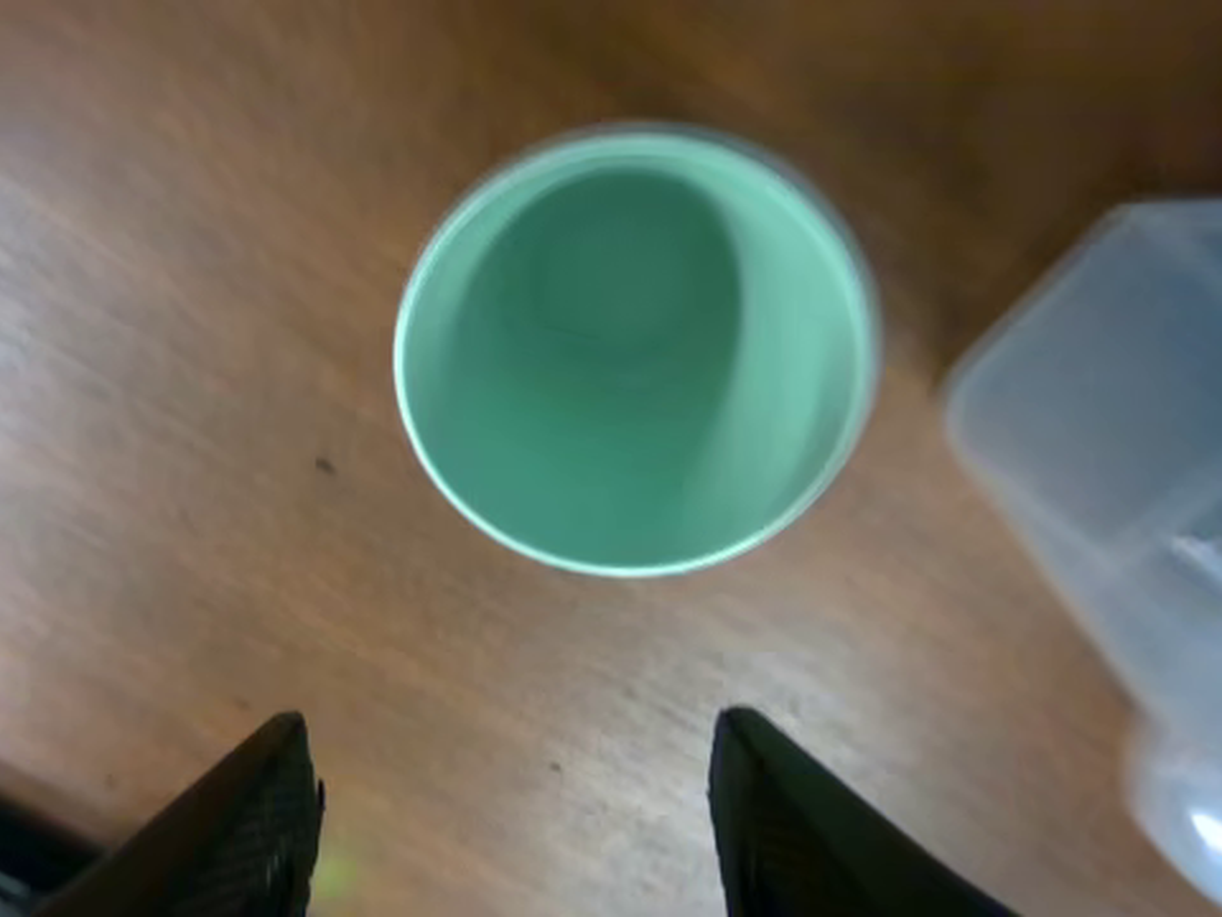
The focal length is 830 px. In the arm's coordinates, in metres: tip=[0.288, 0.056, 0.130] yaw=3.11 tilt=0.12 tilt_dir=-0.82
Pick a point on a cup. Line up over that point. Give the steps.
Cup: pixel (635, 329)
Going straight down, the gripper lands at: (548, 517)
Offset right in the picture: about 0.017 m
Offset up in the picture: about 0.021 m
Picture right, in the arm's axes = (cos(yaw), sin(yaw)) = (cos(3.11), sin(3.11)) = (-1.000, 0.032)
Picture up, in the arm's axes = (-sin(yaw), cos(yaw)) = (-0.032, -1.000)
Move = offset right * picture right + offset up * picture up = 0.017 * (-1.000, 0.032) + 0.021 * (-0.032, -1.000) = (-0.018, -0.020) m
Target = tip + move = (0.288, 0.056) + (-0.018, -0.020) = (0.270, 0.036) m
Distance to move = sqrt((-0.018)^2 + (-0.020)^2) = 0.027 m
Lined up before the move (within 0.02 m)? 0.027 >= 0.02, so no
